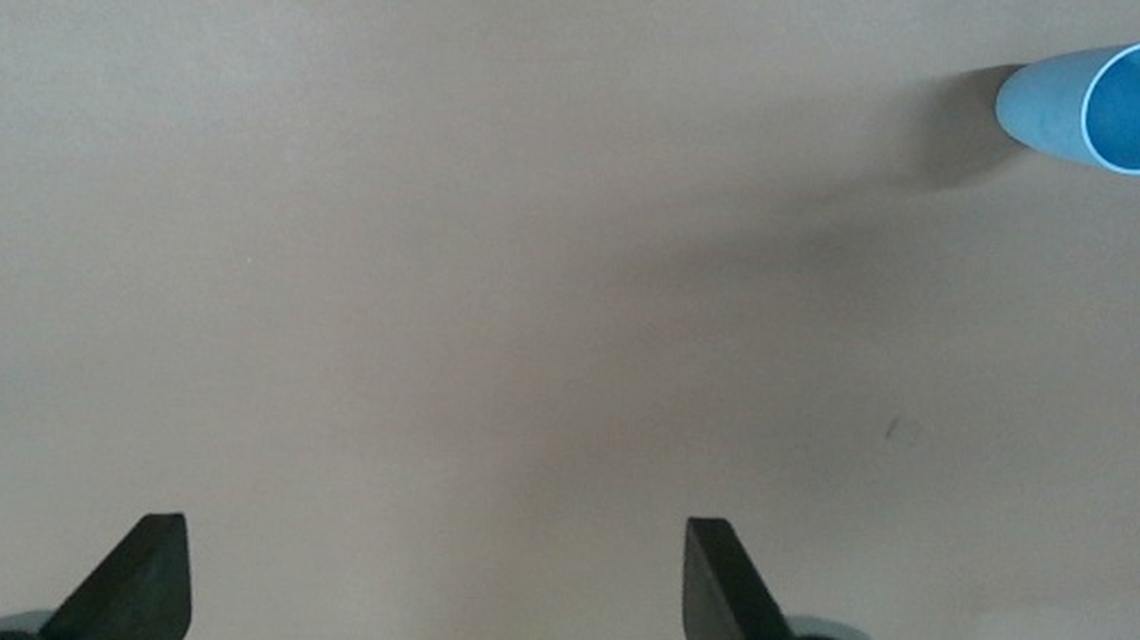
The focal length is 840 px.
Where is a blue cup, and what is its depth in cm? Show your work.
Position in the image: (1069, 116)
Edge pixels: (1086, 50), (1086, 163)
Size in pixels = 163 - 50 = 113 px
Physical size ~ 7.1 cm
Depth = focal length * physical size / size in pixels = 840 * 7.1 / 113 = 52.8 cm
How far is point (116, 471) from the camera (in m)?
0.631
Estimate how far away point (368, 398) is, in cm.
62.3
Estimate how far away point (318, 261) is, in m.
0.601
